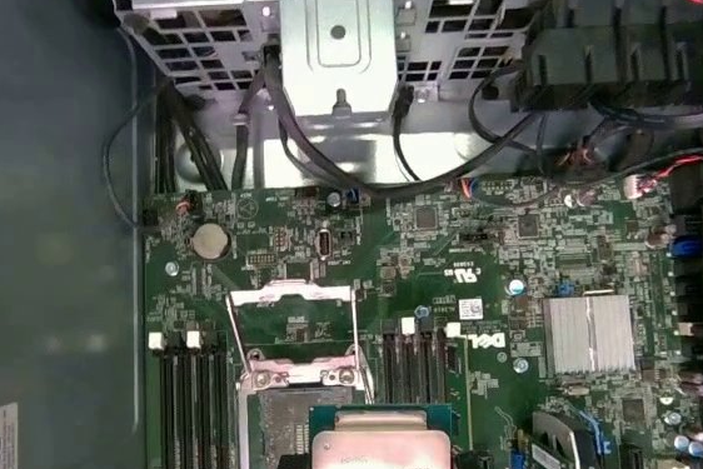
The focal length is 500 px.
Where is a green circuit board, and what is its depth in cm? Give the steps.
Location: (442, 259)
Edge pixels: (150, 355), (679, 349)
Span in the image = sqrt((679 - 150)^2 + (355 - 349)^2) = 529 px
Physical span ≈ 29.4 cm
Depth = focal length * physical span / span in the image = 500 * 29.4 / 529 = 27.8 cm
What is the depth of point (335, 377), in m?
0.272
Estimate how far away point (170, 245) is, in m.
0.285
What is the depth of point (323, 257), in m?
0.283
